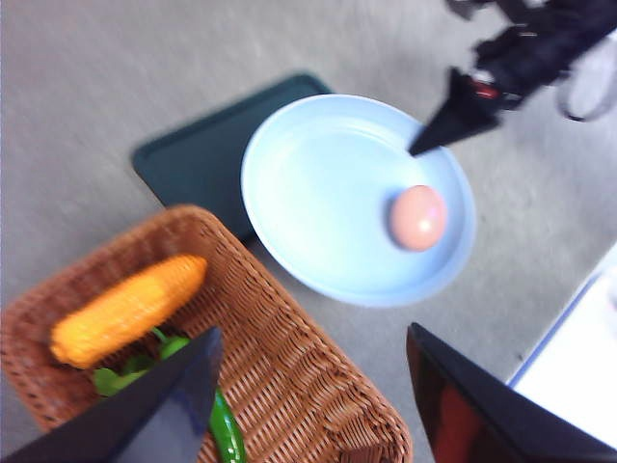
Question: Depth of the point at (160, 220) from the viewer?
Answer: around 39.9 centimeters

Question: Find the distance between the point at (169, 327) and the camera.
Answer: around 39.9 centimeters

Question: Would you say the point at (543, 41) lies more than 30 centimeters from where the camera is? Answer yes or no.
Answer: yes

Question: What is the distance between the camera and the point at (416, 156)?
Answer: around 43.6 centimeters

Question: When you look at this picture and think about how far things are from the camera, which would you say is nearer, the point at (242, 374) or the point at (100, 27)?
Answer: the point at (242, 374)

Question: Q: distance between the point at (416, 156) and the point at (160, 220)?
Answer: around 25.2 centimeters

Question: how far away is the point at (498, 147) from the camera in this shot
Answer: around 61.2 centimeters

